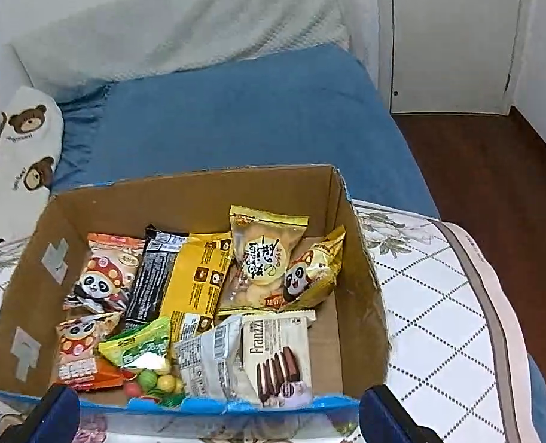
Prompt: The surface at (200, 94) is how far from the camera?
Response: ~52.3 inches.

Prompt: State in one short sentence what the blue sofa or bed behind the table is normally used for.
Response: It is normally used for sitting or lying down on.

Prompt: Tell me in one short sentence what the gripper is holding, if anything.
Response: The gripper isn't holding anything between its jaws.

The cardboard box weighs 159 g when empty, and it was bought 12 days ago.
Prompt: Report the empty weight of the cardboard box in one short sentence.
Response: The cardboard box weighs 159 g when empty.

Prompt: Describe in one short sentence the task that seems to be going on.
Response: The gripper seems to be picking or sorting packaged snacks in a cardboard box.

